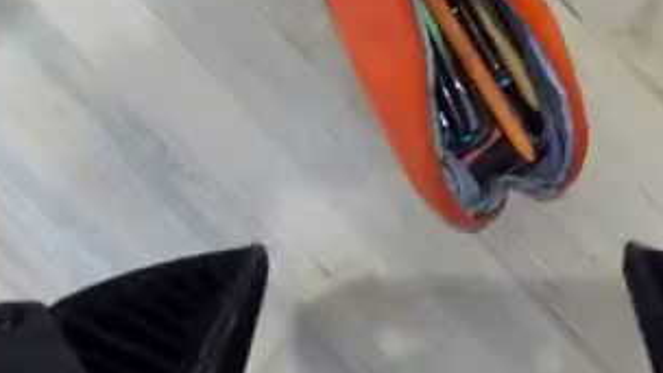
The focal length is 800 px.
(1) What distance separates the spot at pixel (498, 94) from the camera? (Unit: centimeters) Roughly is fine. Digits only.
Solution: 42
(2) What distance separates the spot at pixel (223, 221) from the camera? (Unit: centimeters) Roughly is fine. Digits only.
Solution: 46
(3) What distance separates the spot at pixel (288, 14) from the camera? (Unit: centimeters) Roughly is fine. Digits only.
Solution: 47
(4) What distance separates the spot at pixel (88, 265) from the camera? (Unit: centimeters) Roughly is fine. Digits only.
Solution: 47
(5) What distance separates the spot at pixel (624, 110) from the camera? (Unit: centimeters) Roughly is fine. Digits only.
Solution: 45
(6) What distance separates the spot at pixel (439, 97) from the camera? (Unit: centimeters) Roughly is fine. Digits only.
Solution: 43
